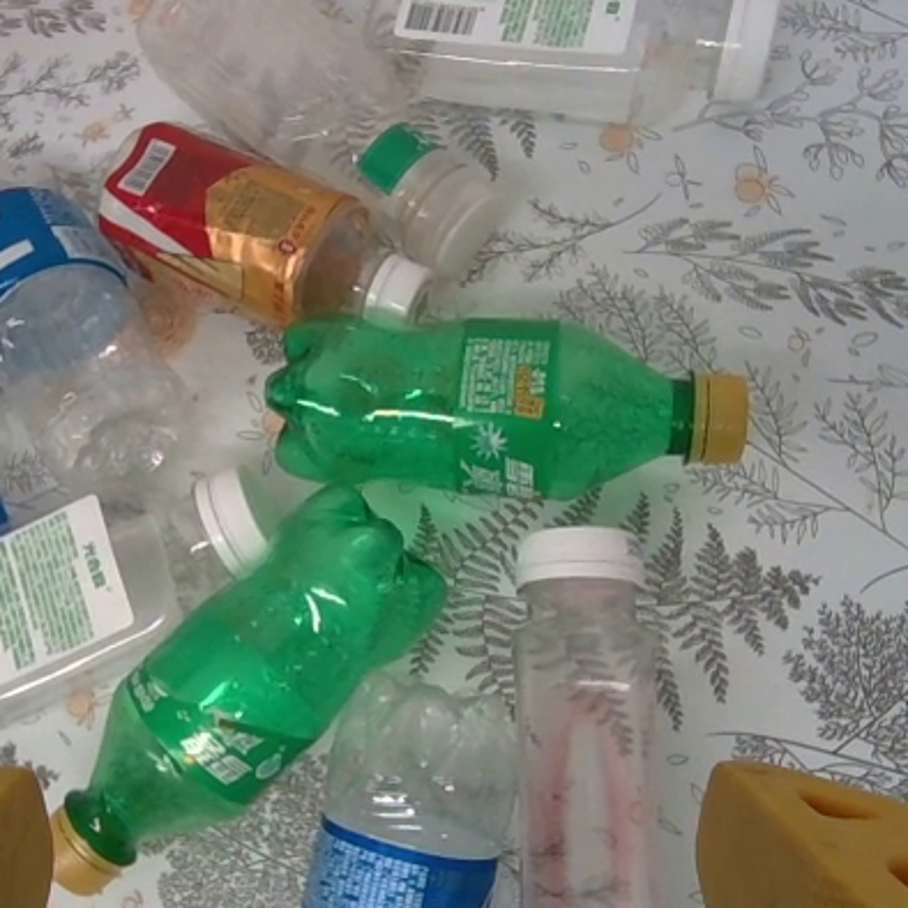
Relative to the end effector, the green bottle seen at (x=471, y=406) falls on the right.
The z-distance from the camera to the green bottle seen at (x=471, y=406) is 292 millimeters.
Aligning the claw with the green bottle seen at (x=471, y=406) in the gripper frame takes 32 millimeters right and 36 millimeters down.
